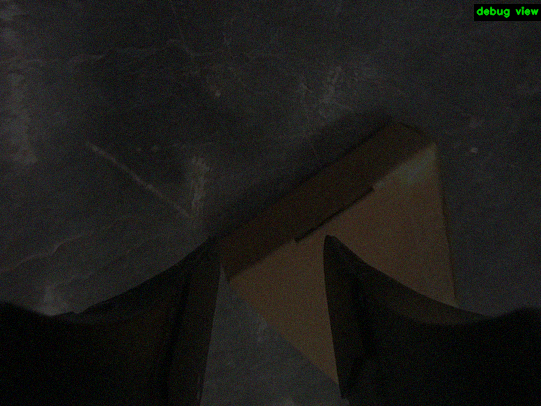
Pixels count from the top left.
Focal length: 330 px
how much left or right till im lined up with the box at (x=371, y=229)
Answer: 58 mm right
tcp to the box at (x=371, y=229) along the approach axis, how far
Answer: 31 mm
